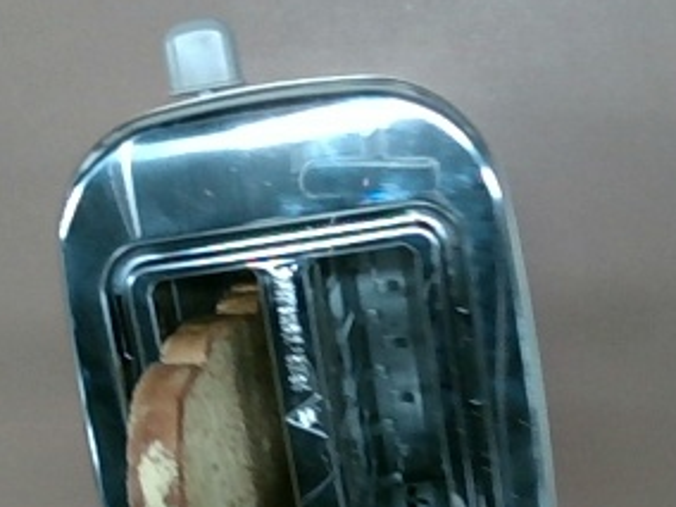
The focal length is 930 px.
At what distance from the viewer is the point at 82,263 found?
0.30 metres

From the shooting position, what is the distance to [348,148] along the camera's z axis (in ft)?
0.96

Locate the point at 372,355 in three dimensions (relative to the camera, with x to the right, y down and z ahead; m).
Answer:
(0.012, 0.036, 0.321)

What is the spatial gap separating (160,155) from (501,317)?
12.1 cm

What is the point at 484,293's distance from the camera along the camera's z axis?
29.8 cm

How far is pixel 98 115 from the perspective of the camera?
48.1 centimetres

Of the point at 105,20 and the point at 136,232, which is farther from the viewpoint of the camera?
the point at 105,20

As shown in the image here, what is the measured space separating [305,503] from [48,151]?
0.26 m

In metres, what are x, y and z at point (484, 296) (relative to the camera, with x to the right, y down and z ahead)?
(0.047, 0.014, 0.298)

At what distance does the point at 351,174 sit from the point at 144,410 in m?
0.10

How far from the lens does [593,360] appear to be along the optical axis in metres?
0.48

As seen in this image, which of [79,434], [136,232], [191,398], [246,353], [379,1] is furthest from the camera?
[79,434]

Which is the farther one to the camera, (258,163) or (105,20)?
(105,20)

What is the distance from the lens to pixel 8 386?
50.3cm

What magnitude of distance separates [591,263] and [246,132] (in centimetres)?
24.6

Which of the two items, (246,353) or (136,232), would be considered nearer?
(136,232)

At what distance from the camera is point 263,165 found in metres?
0.29

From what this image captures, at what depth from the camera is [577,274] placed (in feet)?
1.57

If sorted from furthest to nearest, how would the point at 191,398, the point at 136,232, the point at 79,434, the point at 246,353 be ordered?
the point at 79,434 → the point at 246,353 → the point at 136,232 → the point at 191,398

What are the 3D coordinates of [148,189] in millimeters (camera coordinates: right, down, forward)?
(-60, -20, 297)

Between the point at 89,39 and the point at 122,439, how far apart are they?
0.811 ft

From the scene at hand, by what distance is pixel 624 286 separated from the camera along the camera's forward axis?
0.48 m

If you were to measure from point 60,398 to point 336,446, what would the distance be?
247mm
